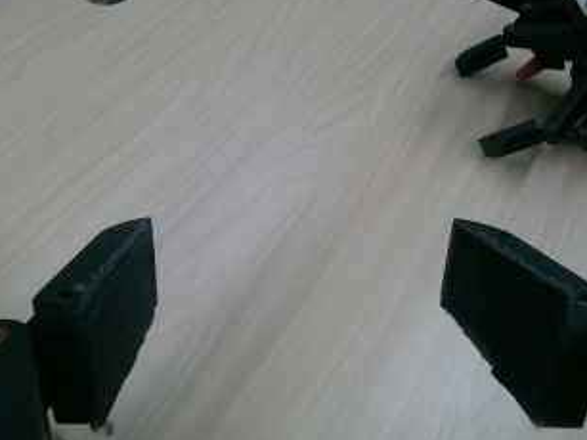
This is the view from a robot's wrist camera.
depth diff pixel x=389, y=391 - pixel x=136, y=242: 7 inches
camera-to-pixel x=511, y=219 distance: 13 inches
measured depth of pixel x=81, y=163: 12 inches
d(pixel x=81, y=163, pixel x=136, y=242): 10 inches
